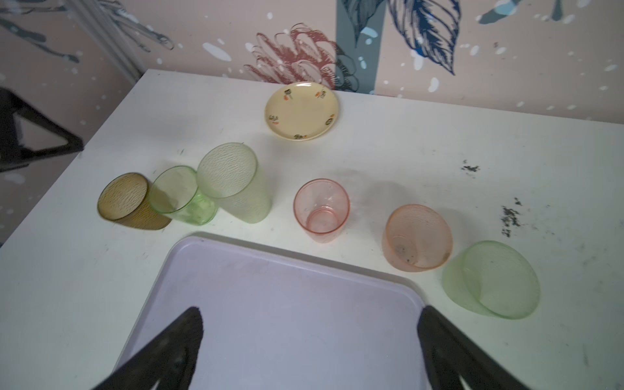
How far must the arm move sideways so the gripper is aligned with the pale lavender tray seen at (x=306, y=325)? left 0.7 cm
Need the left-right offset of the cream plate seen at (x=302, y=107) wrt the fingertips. left 2.1 cm
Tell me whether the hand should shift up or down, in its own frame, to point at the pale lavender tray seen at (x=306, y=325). down
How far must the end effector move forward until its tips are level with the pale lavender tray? around 12.5 cm
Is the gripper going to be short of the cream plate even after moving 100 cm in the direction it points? no
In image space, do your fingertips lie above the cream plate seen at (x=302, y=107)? no
